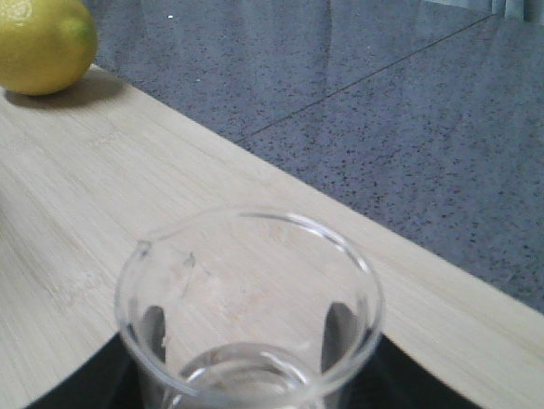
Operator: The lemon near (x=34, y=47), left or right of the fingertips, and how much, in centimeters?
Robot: left by 11.8 centimeters
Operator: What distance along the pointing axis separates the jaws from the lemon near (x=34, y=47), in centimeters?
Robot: 17.4 centimeters
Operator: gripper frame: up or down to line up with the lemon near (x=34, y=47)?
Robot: up
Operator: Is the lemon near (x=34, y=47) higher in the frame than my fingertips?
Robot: yes
